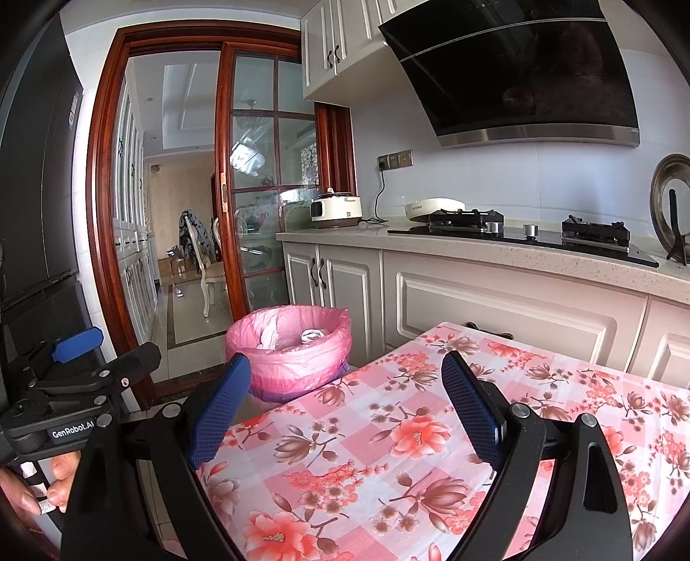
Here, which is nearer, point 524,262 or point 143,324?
point 524,262

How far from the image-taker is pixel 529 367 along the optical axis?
39.3 cm

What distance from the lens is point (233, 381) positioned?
8.5cm

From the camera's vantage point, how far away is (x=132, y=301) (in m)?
1.475

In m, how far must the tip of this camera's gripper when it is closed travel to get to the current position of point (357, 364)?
1.007

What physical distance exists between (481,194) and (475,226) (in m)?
0.412

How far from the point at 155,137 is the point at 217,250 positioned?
223.7 cm

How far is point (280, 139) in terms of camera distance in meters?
1.466

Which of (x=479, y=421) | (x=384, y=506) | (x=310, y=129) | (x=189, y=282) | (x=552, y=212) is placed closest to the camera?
(x=479, y=421)

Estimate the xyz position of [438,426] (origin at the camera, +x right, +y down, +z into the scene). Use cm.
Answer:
(12.5, 19.3, 31.3)

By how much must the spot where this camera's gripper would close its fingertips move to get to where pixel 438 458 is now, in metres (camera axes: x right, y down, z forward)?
(0.109, 0.172, 0.131)

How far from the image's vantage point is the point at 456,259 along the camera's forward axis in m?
0.605

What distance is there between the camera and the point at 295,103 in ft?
4.747

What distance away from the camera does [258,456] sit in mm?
282

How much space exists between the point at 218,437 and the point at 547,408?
429mm

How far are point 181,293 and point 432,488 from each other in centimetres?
426.7

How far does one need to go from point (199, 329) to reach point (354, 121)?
2192 mm

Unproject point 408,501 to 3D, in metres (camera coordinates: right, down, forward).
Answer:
(0.064, 0.228, 0.208)

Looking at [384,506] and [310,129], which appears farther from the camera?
[310,129]

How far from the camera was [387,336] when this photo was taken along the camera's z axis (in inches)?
34.97

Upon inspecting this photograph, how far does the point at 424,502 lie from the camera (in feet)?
0.663

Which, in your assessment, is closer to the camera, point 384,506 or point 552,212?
point 384,506

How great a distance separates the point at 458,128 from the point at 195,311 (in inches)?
119.17

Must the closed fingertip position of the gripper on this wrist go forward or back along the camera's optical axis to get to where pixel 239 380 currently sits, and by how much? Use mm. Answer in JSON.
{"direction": "back", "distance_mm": 40}

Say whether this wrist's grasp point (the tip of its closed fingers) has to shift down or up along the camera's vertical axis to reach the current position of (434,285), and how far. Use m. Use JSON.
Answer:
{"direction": "up", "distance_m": 0.038}

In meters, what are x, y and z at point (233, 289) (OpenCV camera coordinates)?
(-0.646, 0.022, 1.422)

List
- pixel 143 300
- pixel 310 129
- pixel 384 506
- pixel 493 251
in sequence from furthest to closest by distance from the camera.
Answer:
pixel 143 300
pixel 310 129
pixel 493 251
pixel 384 506
